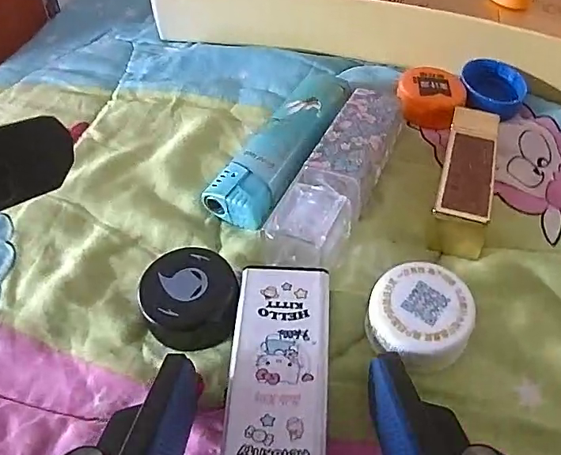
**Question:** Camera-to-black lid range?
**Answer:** around 13.2 centimetres

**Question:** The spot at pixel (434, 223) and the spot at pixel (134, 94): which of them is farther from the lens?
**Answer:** the spot at pixel (134, 94)

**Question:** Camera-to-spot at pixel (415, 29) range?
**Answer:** around 20.5 centimetres

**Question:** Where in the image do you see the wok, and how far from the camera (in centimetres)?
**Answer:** I don't see any wok in this image.

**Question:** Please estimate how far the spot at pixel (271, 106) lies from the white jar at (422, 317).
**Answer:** around 12.0 centimetres

